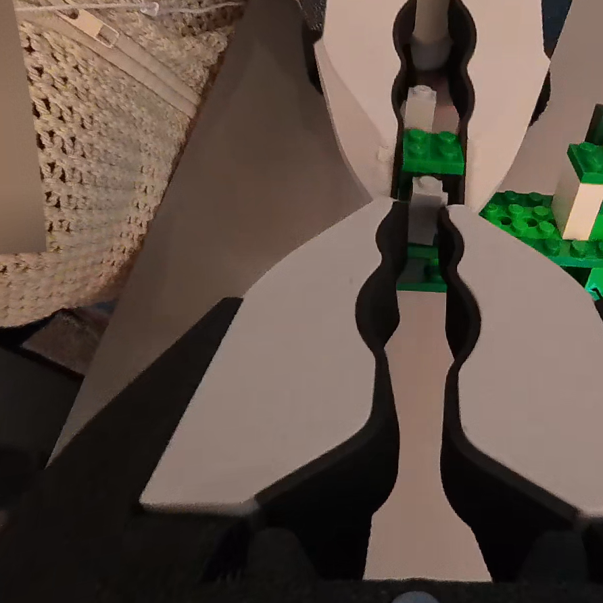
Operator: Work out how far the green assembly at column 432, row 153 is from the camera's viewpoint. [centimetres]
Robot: 14 cm.
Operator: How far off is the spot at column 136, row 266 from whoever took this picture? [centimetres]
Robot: 38 cm.
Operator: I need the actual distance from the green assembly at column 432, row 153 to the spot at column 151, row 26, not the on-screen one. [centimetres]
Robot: 20 cm.
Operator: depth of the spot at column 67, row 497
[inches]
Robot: 3 in.
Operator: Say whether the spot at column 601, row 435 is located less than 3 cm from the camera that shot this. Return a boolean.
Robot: False
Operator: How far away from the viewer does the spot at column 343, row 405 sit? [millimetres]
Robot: 78 mm.
